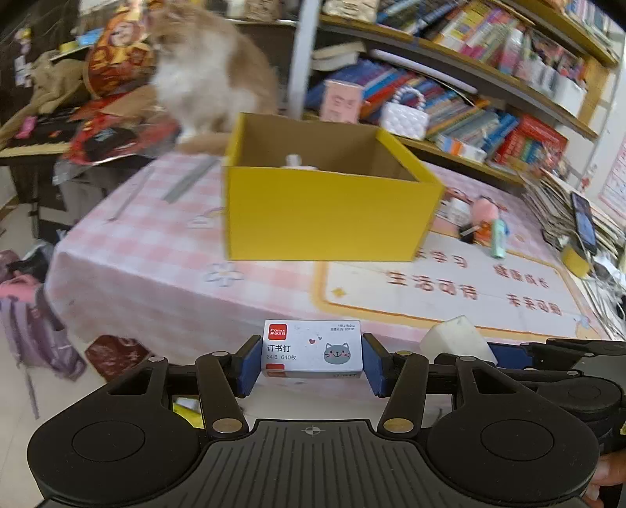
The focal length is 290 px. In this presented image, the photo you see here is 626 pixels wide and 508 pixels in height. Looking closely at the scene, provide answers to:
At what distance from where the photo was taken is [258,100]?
1.734ft

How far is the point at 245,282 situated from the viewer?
1.008 feet

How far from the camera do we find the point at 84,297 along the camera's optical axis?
0.33 metres

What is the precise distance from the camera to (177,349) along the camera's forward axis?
14.45 inches

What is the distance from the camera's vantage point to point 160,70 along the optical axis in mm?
409

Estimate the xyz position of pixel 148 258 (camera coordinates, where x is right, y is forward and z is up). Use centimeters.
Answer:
(-19.7, 30.5, 1.3)

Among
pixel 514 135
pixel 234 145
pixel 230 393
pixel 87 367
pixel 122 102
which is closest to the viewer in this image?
pixel 230 393

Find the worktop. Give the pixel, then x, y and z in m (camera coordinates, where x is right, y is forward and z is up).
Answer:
[156, 250], at (-0.191, 0.317, 0.023)

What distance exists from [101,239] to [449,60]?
35.71 inches

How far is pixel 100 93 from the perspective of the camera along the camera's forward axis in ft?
2.03

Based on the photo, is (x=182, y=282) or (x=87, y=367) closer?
(x=182, y=282)

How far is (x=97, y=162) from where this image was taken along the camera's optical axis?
0.46 meters

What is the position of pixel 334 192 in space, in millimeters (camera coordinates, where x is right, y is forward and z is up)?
(20, 283, 77)

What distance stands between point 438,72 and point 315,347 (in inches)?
31.54

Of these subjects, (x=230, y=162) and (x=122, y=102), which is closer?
(x=230, y=162)

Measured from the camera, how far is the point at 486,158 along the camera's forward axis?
0.74 metres

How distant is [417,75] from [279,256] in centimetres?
68.9

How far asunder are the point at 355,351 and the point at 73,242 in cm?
39.6
